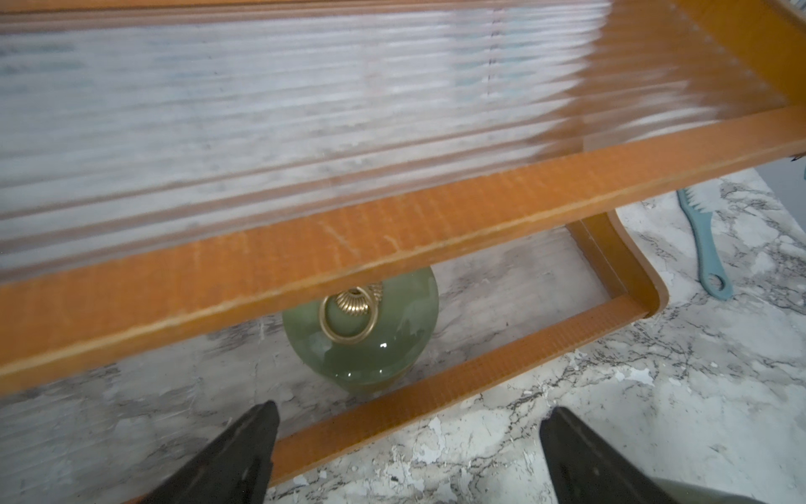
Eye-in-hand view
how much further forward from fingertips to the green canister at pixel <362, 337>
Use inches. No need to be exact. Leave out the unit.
1
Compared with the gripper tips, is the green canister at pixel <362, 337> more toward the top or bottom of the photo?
top
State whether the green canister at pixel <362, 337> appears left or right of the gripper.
left
